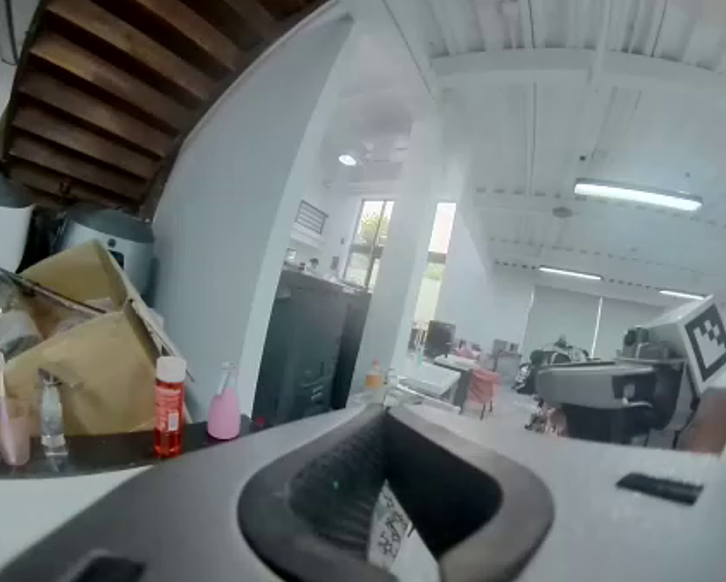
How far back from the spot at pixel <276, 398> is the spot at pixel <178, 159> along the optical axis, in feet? 2.3 ft
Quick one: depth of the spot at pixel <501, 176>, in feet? 8.4 ft
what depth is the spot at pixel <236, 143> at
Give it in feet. 4.2 ft
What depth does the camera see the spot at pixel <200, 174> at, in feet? 4.8 ft
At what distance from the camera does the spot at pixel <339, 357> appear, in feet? 5.2 ft
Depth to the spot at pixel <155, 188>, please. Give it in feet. 6.1 ft
